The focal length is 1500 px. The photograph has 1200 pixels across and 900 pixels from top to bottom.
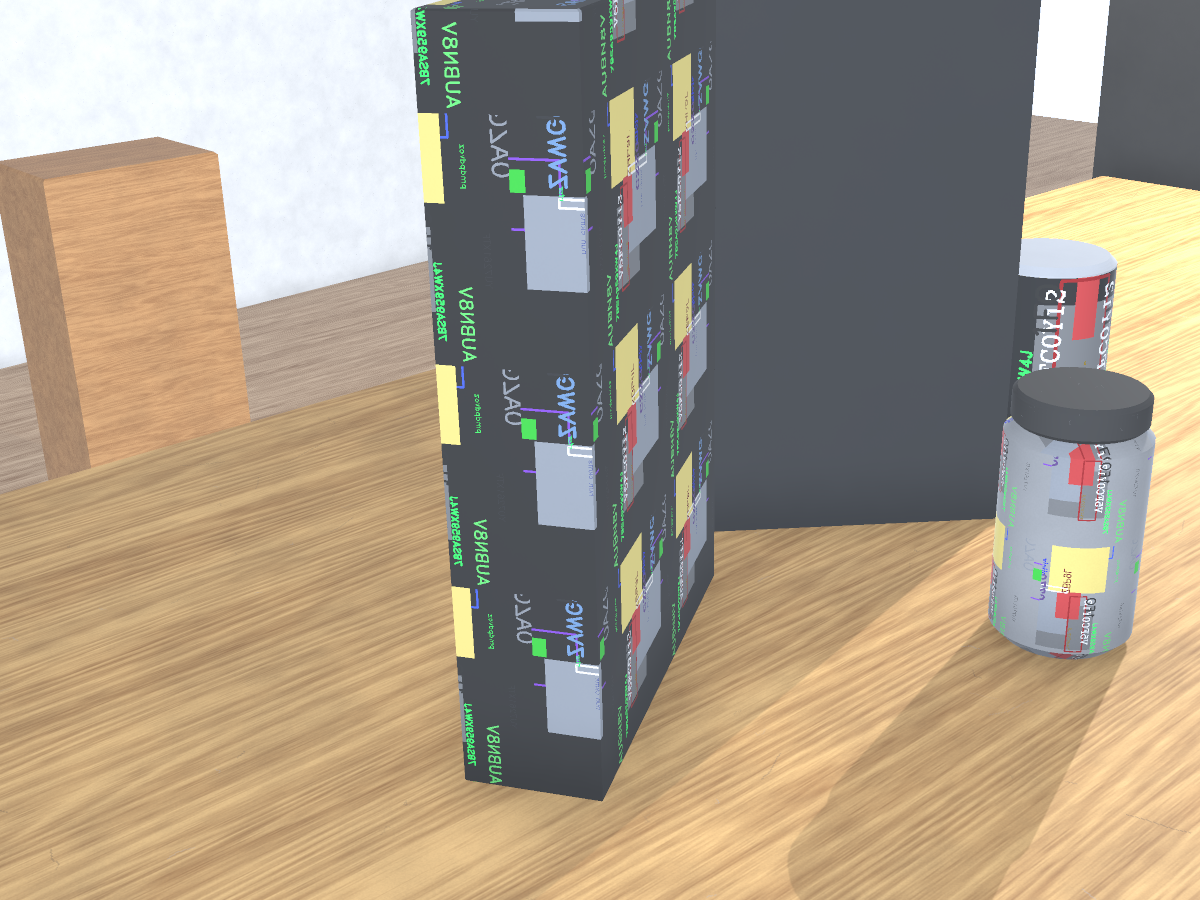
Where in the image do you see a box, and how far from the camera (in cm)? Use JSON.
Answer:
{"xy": [570, 363], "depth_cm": 50.0}

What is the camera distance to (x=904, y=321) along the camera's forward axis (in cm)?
74.3

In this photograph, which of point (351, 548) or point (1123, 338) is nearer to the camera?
point (351, 548)

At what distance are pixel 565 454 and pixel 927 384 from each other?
0.302m

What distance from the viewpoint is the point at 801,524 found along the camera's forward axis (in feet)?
2.567

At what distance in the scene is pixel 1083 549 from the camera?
0.626 m

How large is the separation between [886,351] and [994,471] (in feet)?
0.297

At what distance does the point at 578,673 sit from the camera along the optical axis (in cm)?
54.6

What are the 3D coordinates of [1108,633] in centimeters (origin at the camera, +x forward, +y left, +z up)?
(64.4, -21.8, -7.9)

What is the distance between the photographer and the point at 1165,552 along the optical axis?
2.446 ft

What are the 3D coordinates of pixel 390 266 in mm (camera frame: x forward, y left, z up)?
(3920, 548, 480)

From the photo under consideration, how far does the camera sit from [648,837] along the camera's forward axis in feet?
1.786

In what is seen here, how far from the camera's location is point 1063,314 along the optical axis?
2.731ft

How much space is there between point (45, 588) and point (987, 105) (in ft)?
1.683

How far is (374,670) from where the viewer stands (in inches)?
25.96

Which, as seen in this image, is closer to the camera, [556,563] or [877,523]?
[556,563]

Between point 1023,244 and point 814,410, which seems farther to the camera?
point 1023,244

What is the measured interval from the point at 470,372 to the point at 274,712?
20.2 centimetres
